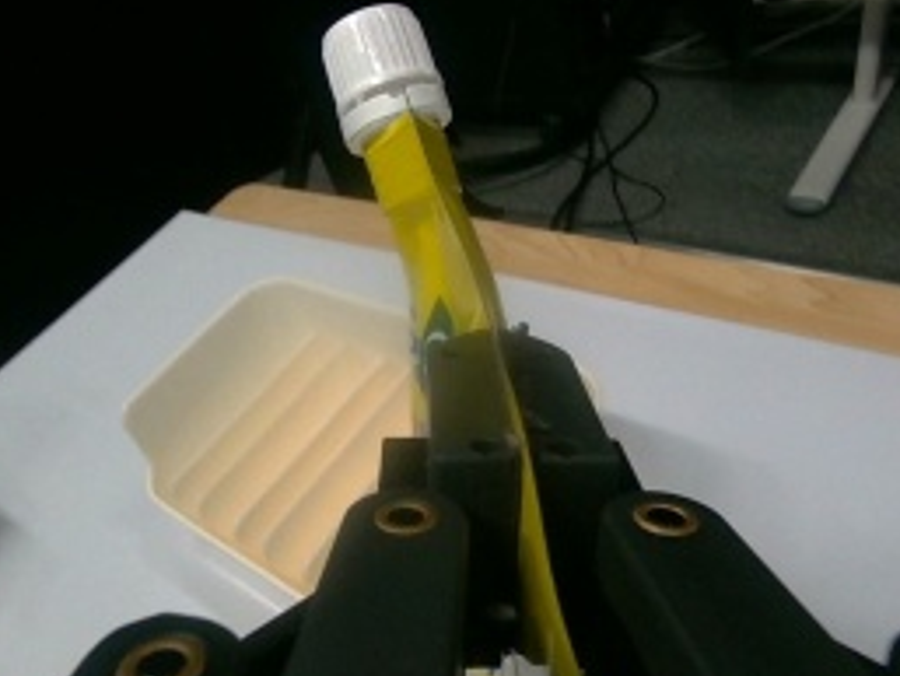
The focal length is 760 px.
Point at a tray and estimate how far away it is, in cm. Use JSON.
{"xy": [260, 425], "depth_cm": 42.1}
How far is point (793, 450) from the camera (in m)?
0.38
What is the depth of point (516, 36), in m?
1.63
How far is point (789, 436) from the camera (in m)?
0.39
